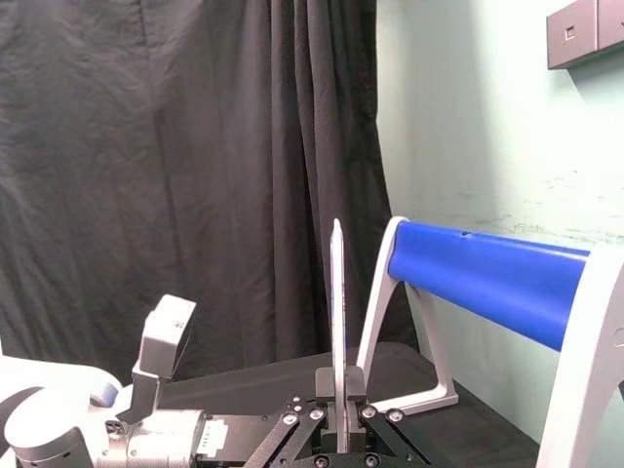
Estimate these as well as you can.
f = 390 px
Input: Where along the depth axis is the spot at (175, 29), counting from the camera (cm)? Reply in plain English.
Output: The spot at (175, 29) sits 109.2cm from the camera.
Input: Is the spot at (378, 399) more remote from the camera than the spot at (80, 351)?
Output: Nope
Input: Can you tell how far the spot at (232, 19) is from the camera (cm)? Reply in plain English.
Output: Along the camera's viewing axis, the spot at (232, 19) is 108.2cm out.
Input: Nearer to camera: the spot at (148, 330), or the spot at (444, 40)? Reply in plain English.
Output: Comparing the spot at (148, 330) and the spot at (444, 40), the smaller distance from the camera belongs to the spot at (148, 330).
